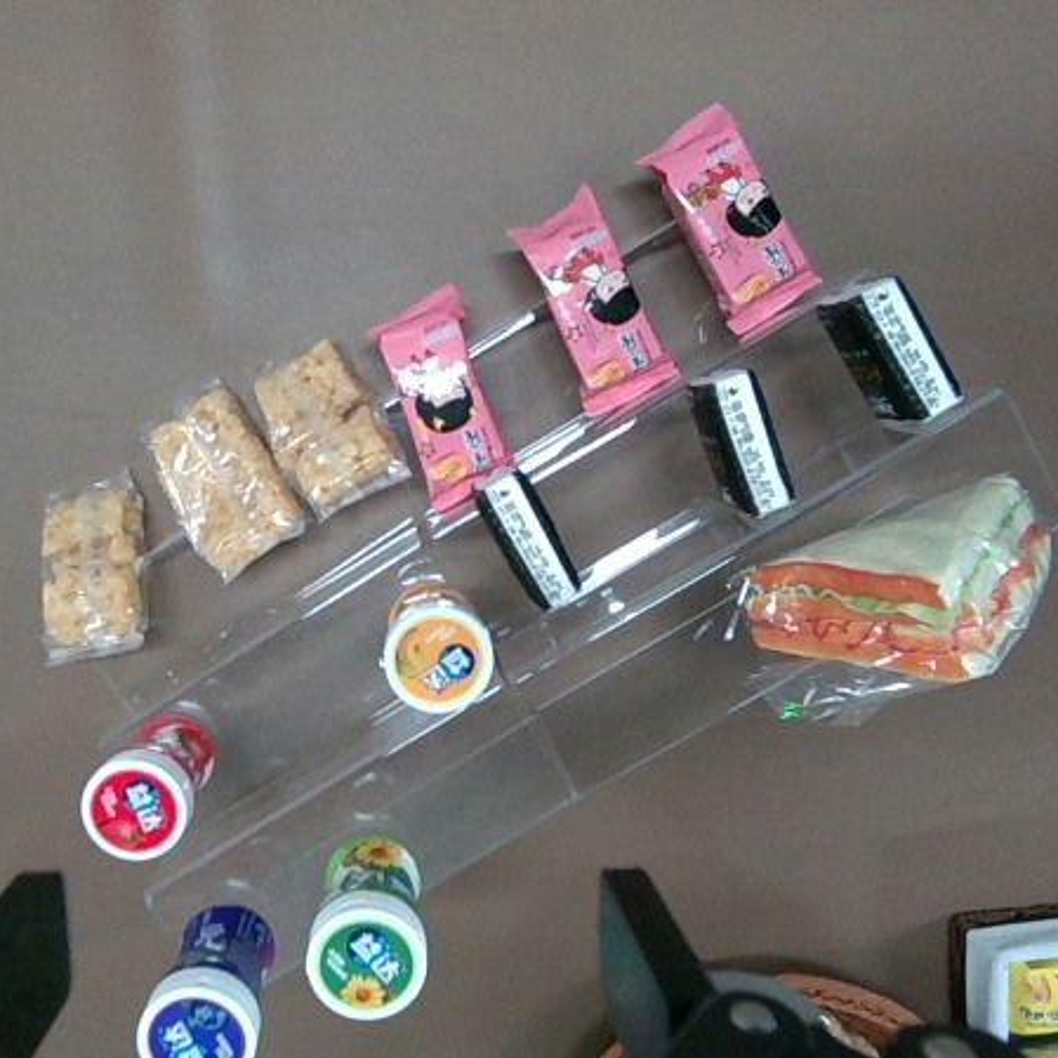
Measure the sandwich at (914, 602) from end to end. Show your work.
Real size: about 13.7 cm
Endpoints: (780, 651), (1050, 553)
Apparent size = sqrt((1050 - 780)^2 + (651 - 553)^2) = 287 px
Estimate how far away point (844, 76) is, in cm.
56.8
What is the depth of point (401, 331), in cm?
53.8
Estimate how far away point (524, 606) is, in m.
0.613
